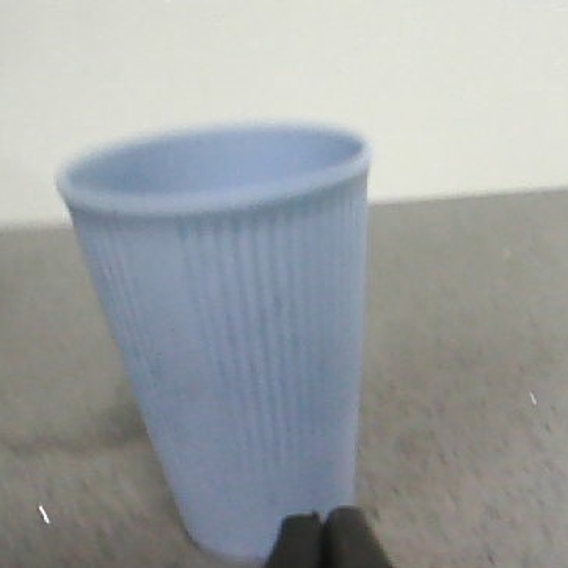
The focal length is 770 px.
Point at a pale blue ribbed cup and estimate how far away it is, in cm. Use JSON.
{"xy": [222, 236], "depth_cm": 17.3}
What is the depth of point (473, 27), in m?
0.496
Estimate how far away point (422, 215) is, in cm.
51.1
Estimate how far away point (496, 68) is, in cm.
50.8
